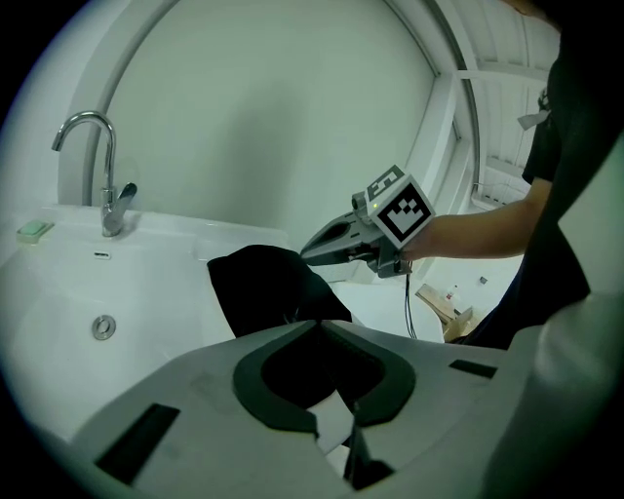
1. dist the spot at (190,145) to the spot at (370,170) (millimetres)?
approximately 847 millimetres
2. dist the spot at (175,219) to the spot at (354,238) (millimetres)?
approximately 436 millimetres
3. dist the spot at (418,160) to the spot at (280,226) (millimetres)?
approximately 1066 millimetres
4. What distance is the spot at (357,151) from the camera at (millimetres)?
approximately 653 millimetres
5. Along the viewing direction, how far away is the spot at (190,145) (millimetres)?
approximately 327 millimetres
6. I need to know if the spot at (354,238) is closer than 91 millimetres to the camera.
no
